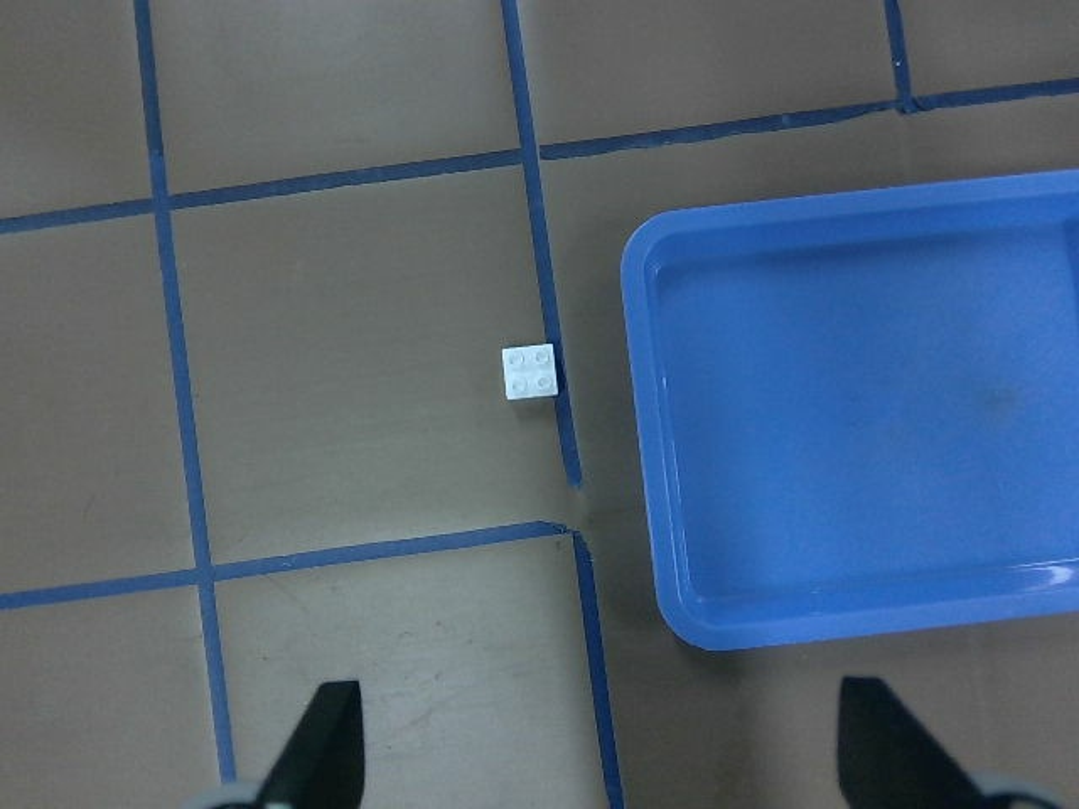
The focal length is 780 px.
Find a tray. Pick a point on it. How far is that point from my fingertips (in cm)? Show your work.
Where the fingertips would meet: pixel (604, 687), depth: about 16.0 cm
Tray: pixel (855, 361), depth: about 50.0 cm
Forward = object depth - fingertip depth = 50.0 - 16.0 = 34.0 cm
Right of the fingertips: about 18.6 cm
Down from the fingertips: about -8.5 cm
Straight-line distance = sqrt(forward^2 + right^2 + down^2) = sqrt(34.0^2 + 18.6^2 + (-8.5)^2) = 39.7 cm
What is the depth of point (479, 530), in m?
0.499
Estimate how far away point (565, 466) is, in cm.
50.0
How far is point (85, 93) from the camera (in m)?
0.510
